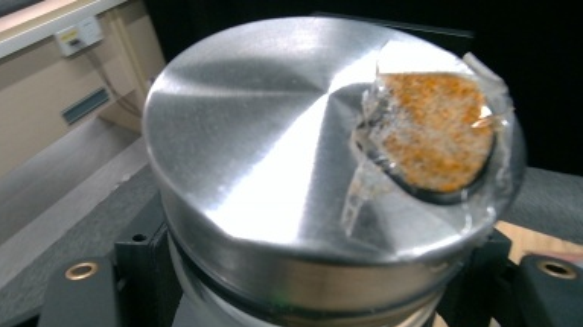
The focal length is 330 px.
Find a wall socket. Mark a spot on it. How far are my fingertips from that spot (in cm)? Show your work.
Where the fingertips would meet: at (288, 204), depth ~ 11.4 cm
Wall socket: at (81, 32), depth ~ 133.7 cm
Ahead = object depth - fingertip depth = 133.7 - 11.4 = 122.3 cm
Right of the fingertips ~ -74.0 cm
Down from the fingertips ~ -62.1 cm
Distance = sqrt(ahead**2 + right**2 + down**2) = sqrt(122.3**2 + (-74.0)**2 + (-62.1)**2) = 155.9 cm
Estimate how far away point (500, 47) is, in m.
0.956
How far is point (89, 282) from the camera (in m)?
0.065
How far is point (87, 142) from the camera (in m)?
1.804
